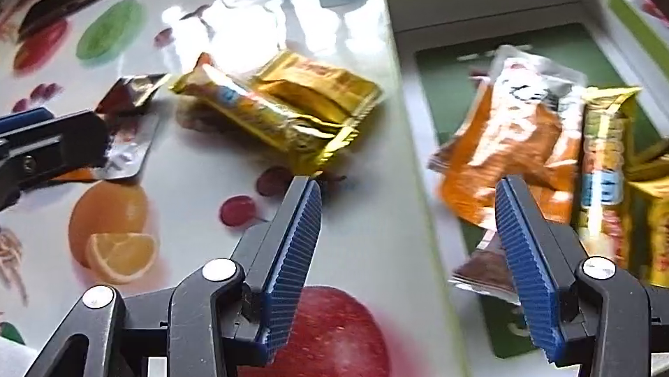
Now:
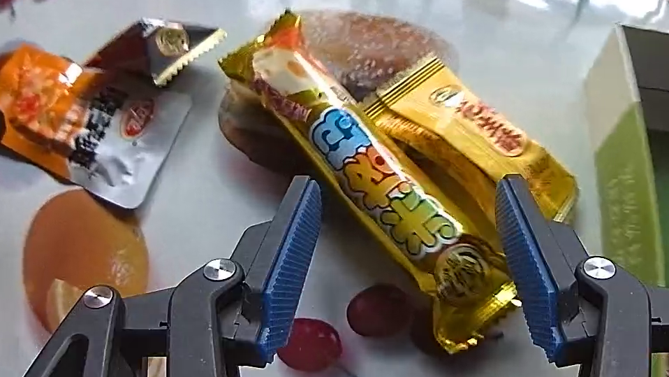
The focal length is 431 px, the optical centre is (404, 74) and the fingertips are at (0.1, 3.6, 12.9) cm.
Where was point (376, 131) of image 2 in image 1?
[254, 88]
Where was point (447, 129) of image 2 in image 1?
[290, 76]
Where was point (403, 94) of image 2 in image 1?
[270, 71]
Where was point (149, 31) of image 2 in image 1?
[126, 81]
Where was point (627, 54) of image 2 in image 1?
[388, 4]
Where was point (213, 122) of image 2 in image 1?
[173, 121]
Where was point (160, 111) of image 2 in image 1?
[142, 125]
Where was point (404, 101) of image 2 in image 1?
[271, 74]
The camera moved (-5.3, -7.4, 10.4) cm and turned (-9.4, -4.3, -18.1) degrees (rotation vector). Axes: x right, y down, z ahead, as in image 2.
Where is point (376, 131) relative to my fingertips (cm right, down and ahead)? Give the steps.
Match in image 1: (254, 88)
Lens distortion: small
Corrected for the turn = (254, 88) rotated by (9.4, 4.3, 18.1) degrees = (301, -24)
Disparity in y = -24 - 131 = -155 px
Pixels from centre = -24 - 74 = -98 px
Depth = (focal length * move down - pixels from centre * move ahead) / disparity = (431 * (-7.4) - (-98) * 10.4) / (-155) = (-3189.4 - (-1019.2)) / (-155) = -2170.2 / (-155) = 14.0 cm
Right of the camera = (x - centre x) * depth / focal length = (376 - 404) * 14.0 / 431 = -0.9 cm
Down from the camera = (y - centre y) * depth / focal length = (131 - 74) * 14.0 / 431 = 1.9 cm
Offset = (right, down, depth) - fingertips = (-0.9, 1.9, 14.0) - (0.1, 3.6, 12.9) = (-1.0, -1.7, 1.1) cm
Between the fingers? maybe
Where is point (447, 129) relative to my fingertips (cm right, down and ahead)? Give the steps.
Match in image 1: (290, 76)
Lens distortion: small
Corrected for the turn = (290, 76) rotated by (9.4, 4.3, 18.1) degrees = (338, -24)
Disparity in y = -24 - 129 = -153 px
Pixels from centre = -24 - 74 = -98 px
Depth = (focal length * move down - pixels from centre * move ahead) / disparity = (431 * (-7.4) - (-98) * 10.4) / (-153) = (-3189.4 - (-1019.2)) / (-153) = -2170.2 / (-153) = 14.2 cm
Right of the camera = (x - centre x) * depth / focal length = (447 - 404) * 14.2 / 431 = 1.4 cm
Down from the camera = (y - centre y) * depth / focal length = (129 - 74) * 14.2 / 431 = 1.8 cm
Offset = (right, down, depth) - fingertips = (1.4, 1.8, 14.2) - (0.1, 3.6, 12.9) = (1.3, -1.8, 1.3) cm
Between the fingers? no
